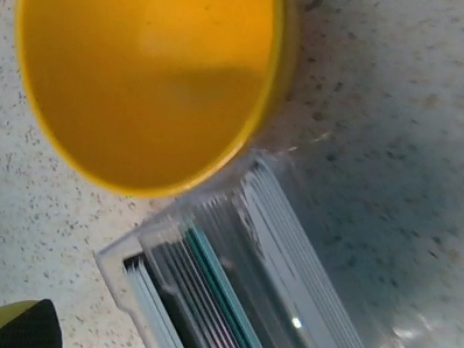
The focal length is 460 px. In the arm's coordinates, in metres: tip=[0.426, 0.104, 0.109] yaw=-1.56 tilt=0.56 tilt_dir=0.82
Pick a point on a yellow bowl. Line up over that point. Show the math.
Yellow bowl: pixel (159, 46)
Where the gripper would land: (325, 269)
Offset right in the image ≈ -0.090 m
Offset up in the image ≈ 0.072 m
Image right, in the arm's axes = (cos(yaw), sin(yaw)) = (cos(-1.56), sin(-1.56)) = (0.011, -1.000)
Image up, in the arm's axes = (-sin(yaw), cos(yaw)) = (1.000, 0.011)
Move = offset right · image right + offset up · image up = -0.090 · (0.011, -1.000) + 0.072 · (1.000, 0.011) = (0.071, 0.091) m
Goal = tip + move = (0.426, 0.104) + (0.071, 0.091) = (0.497, 0.195) m
Length of the move = √(0.071² + 0.091²) = 0.115 m
Lined up before moving (within 0.02 m)? 0.115 ≥ 0.02, so no
